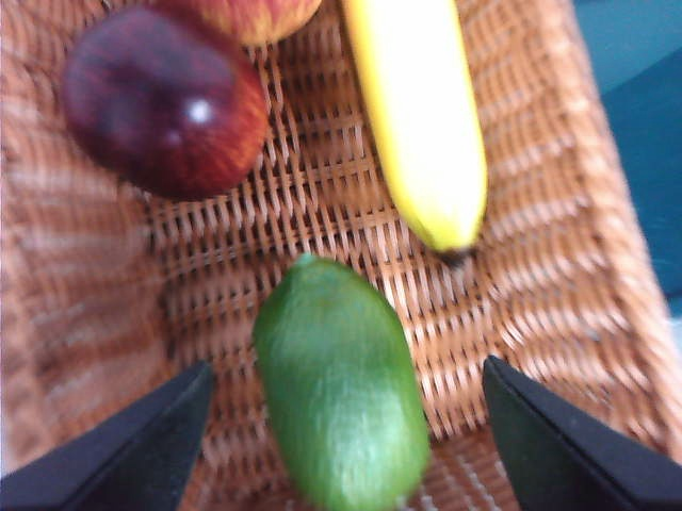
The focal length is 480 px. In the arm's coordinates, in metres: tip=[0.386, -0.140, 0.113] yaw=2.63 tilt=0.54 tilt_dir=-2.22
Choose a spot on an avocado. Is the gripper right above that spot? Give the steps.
Avocado: pixel (340, 388)
Spot straight below the gripper: (346, 367)
Gap right in the picture ≈ -0.002 m
Gap up in the picture ≈ -0.005 m
Picture right, in the arm's axes = (cos(yaw), sin(yaw)) = (cos(2.63), sin(2.63)) = (-0.872, 0.490)
Picture up, in the arm's axes = (-sin(yaw), cos(yaw)) = (-0.490, -0.872)
Move = gap right * picture right + gap up * picture up = -0.002 * (-0.872, 0.490) + (-0.005) * (-0.490, -0.872) = (0.004, 0.003) m
Target = tip + move = (0.386, -0.140) + (0.004, 0.003) = (0.390, -0.137) m
Distance to move = sqrt(0.004^2 + 0.003^2) = 0.005 m
Lined up (within 0.02 m)? 0.005 < 0.02, so yes
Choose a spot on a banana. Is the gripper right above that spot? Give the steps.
Banana: pixel (419, 118)
Spot straight below the gripper: (346, 367)
Gap right in the picture ≈ 0.028 m
Gap up in the picture ≈ 0.088 m
Picture right, in the arm's axes = (cos(yaw), sin(yaw)) = (cos(2.63), sin(2.63)) = (-0.872, 0.490)
Picture up, in the arm's axes = (-sin(yaw), cos(yaw)) = (-0.490, -0.872)
Move = gap right * picture right + gap up * picture up = 0.028 * (-0.872, 0.490) + 0.088 * (-0.490, -0.872) = (-0.068, -0.063) m
Target = tip + move = (0.386, -0.140) + (-0.068, -0.063) = (0.318, -0.203) m
Distance to move = sqrt((-0.068)^2 + (-0.063)^2) = 0.093 m
Lined up (within 0.02 m)? 0.093 >= 0.02, so no
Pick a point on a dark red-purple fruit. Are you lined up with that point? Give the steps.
Dark red-purple fruit: pixel (163, 101)
Spot straight below the gripper: (346, 367)
Gap right in the picture ≈ -0.055 m
Gap up in the picture ≈ 0.080 m
Picture right, in the arm's axes = (cos(yaw), sin(yaw)) = (cos(2.63), sin(2.63)) = (-0.872, 0.490)
Picture up, in the arm's axes = (-sin(yaw), cos(yaw)) = (-0.490, -0.872)
Move = gap right * picture right + gap up * picture up = -0.055 * (-0.872, 0.490) + 0.080 * (-0.490, -0.872) = (0.009, -0.097) m
Target = tip + move = (0.386, -0.140) + (0.009, -0.097) = (0.395, -0.237) m
Distance to move = sqrt(0.009^2 + (-0.097)^2) = 0.097 m
Lined up (within 0.02 m)? 0.097 >= 0.02, so no
